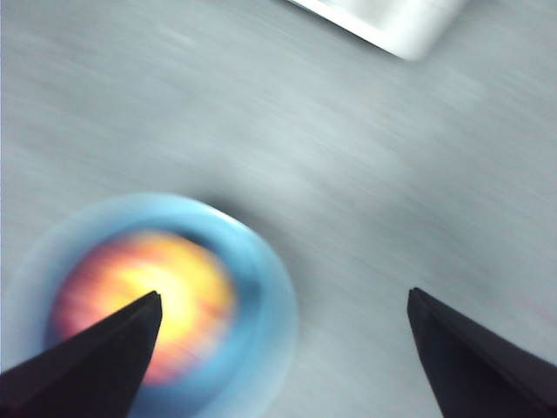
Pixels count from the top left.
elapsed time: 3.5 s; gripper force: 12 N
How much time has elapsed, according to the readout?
3.5 seconds
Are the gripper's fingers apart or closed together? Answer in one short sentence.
The gripper's fingers are apart.
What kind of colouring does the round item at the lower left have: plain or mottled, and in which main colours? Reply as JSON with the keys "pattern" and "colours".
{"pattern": "mottled", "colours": ["red", "yellow"]}
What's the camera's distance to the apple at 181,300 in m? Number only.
0.185
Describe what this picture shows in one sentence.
A blurry close view shows a red and yellow apple-like object in a blue bowl on a grey surface, with two dark gripper fingers at the bottom and part of a pale object at the top.
